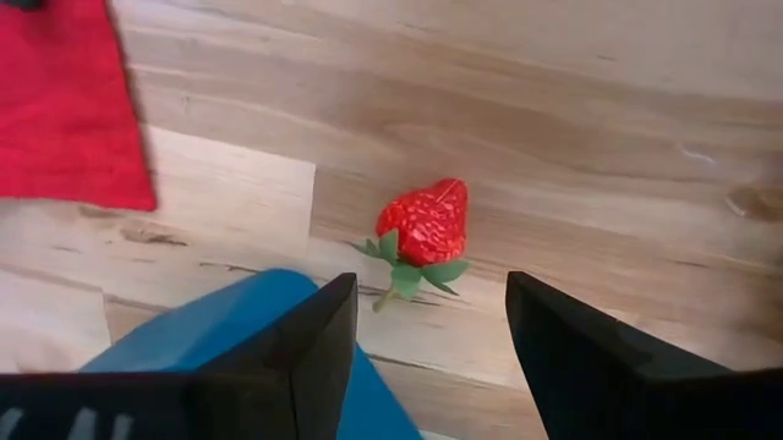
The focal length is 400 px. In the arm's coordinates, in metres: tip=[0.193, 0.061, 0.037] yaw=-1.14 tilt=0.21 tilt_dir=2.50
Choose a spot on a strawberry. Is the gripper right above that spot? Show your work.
Strawberry: at (420, 227)
Spot straight below the gripper: (445, 245)
Error right in the image ≈ -0.008 m
Error up in the image ≈ 0.006 m
Image right, in the arm's axes = (cos(yaw), sin(yaw)) = (cos(-1.14), sin(-1.14)) = (0.418, -0.909)
Image up, in the arm's axes = (-sin(yaw), cos(yaw)) = (0.909, 0.418)
Move = error right × image right + error up × image up = -0.008 × (0.418, -0.909) + 0.006 × (0.909, 0.418) = (0.002, 0.010) m
Target = tip + move = (0.193, 0.061) + (0.002, 0.010) = (0.195, 0.071) m
Length of the move = √(0.002² + 0.010²) = 0.010 m
Lined up (within 0.02 m)? 0.010 < 0.02, so yes
